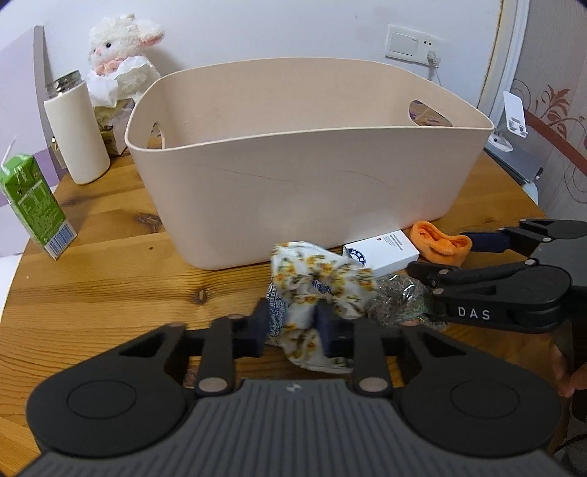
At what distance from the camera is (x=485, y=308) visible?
0.117 meters

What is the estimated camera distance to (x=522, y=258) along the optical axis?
23.0cm

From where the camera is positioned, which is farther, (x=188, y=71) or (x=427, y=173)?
(x=188, y=71)

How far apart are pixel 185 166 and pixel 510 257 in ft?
1.047

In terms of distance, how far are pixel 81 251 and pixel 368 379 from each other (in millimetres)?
285

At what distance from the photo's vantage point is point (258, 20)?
42.3cm

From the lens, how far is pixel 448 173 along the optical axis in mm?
192

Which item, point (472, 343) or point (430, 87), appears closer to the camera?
point (472, 343)

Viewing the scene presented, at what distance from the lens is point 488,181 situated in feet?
1.094

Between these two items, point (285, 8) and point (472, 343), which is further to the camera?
point (285, 8)

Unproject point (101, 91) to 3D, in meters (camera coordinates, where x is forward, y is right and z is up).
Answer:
(0.293, -0.293, 0.222)

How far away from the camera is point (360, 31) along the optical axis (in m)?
0.475

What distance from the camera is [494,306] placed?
11.1cm

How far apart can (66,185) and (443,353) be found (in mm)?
456

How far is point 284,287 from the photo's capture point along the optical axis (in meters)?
0.147

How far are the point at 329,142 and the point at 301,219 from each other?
0.197 ft

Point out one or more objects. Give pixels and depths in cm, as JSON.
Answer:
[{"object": "wooden bench", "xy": [110, 294], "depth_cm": 19.0}, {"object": "beige bin", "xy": [294, 176], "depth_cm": 14.9}]

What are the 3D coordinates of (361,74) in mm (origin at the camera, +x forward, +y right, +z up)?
(301, 87, 211)
